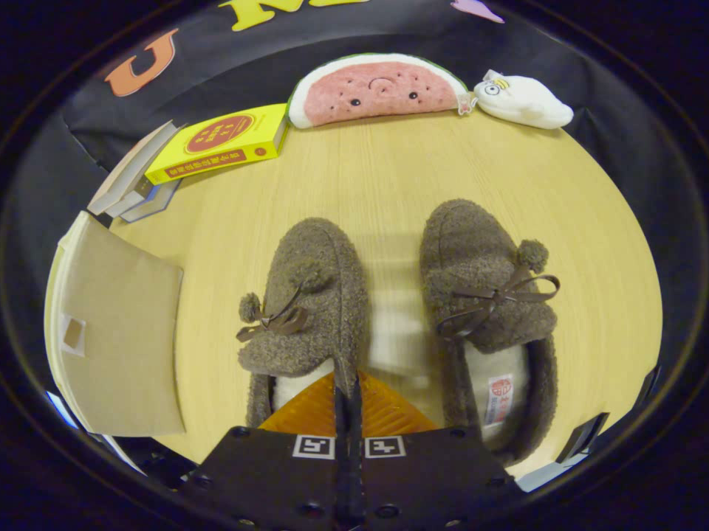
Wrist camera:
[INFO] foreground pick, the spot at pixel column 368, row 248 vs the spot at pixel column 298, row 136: The spot at pixel column 368, row 248.
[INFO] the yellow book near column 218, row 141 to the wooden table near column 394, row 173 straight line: 295 millimetres.
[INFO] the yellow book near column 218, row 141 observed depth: 291 millimetres.
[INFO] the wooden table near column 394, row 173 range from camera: 264 millimetres.
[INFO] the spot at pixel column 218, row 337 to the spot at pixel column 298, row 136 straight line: 358 millimetres.
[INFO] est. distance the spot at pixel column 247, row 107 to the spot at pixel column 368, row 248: 643 millimetres.
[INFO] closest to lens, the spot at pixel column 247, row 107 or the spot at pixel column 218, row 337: The spot at pixel column 218, row 337.
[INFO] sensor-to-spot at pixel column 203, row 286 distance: 231 millimetres.
